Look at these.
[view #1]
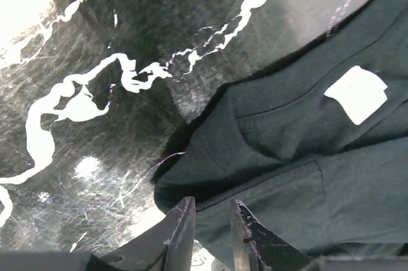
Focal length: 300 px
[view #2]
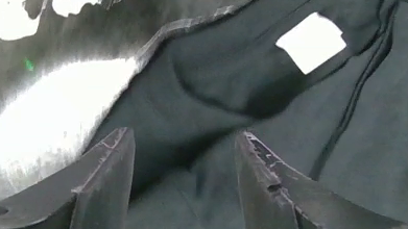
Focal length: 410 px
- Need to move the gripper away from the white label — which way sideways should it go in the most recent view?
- left
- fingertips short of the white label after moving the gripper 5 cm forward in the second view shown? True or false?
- true
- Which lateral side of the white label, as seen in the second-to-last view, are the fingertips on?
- left
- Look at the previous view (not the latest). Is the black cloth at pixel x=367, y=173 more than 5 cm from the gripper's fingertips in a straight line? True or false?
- true
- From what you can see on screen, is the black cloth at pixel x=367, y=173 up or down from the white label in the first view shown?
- down
